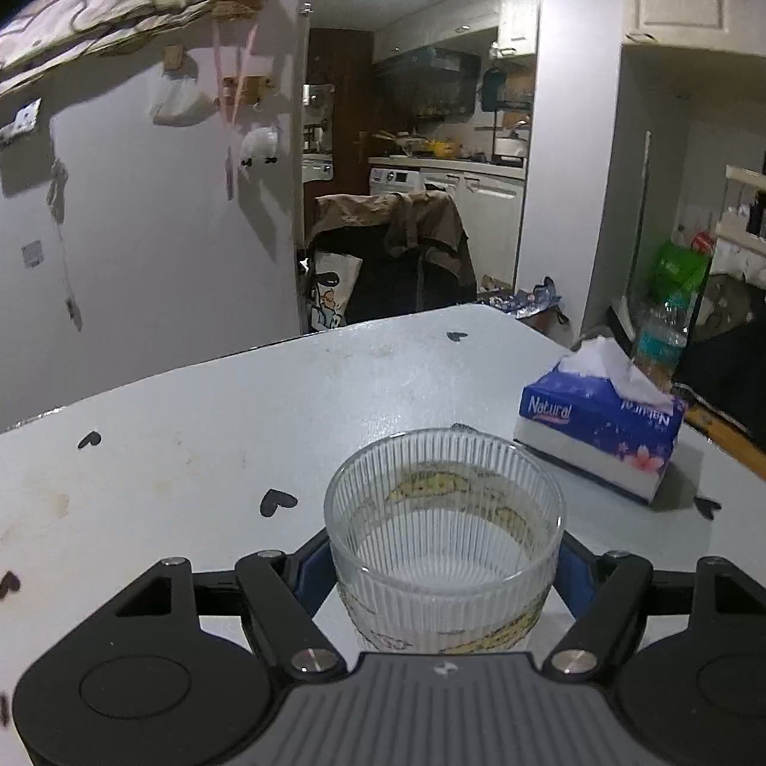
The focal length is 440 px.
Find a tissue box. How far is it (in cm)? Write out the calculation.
Pixel: (574, 418)
Opposite edges: (579, 468), (612, 385)
Size in pixels = √((612 − 579)² + (468 − 385)²) = 89 px
Actual size ≈ 6.6 cm
Distance from the camera = focal length × actual size / size in pixels = 440 × 6.6 / 89 = 32.6 cm
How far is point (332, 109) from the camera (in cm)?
249.3
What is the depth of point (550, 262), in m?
1.703
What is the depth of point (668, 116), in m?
1.265
